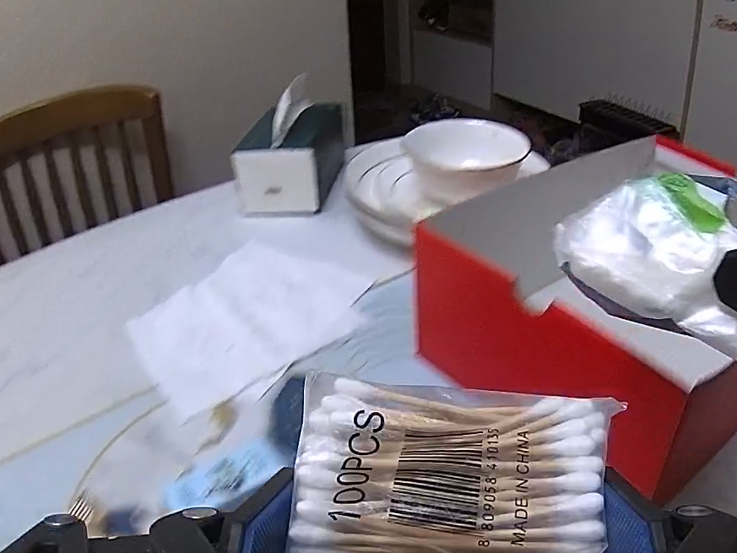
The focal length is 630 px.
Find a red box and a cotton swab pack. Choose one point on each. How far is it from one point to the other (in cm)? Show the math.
Red box: pixel (685, 389), depth ≈ 27.8 cm
Cotton swab pack: pixel (432, 499), depth ≈ 13.3 cm
Gap across the image ≈ 11.4 cm
Depth gap = 27.8 - 13.3 = 14.5 cm
Distance = √(gap across the image² + depth gap²) = √(11.4² + 14.5²) = 18.4 cm
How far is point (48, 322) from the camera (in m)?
0.497
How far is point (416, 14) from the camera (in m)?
3.003
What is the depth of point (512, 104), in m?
2.814
